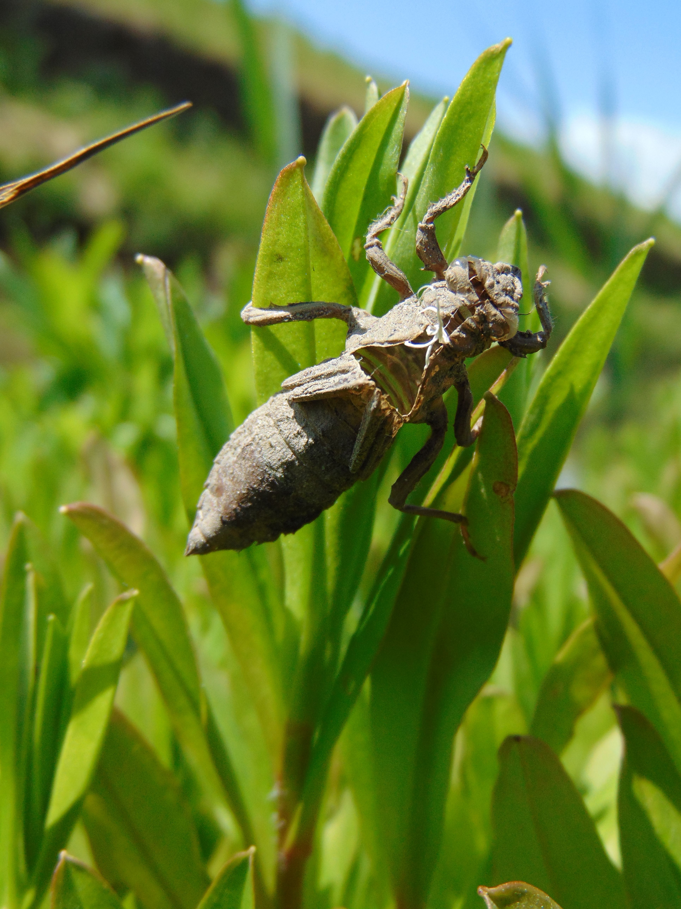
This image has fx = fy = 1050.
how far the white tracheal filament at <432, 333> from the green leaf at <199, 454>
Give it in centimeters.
2 cm

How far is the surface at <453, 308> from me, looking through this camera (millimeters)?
80 mm

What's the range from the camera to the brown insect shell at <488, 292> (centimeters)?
8 cm

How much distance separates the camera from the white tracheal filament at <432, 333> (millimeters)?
77 mm

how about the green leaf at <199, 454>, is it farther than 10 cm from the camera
no

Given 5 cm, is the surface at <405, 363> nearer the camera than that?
no

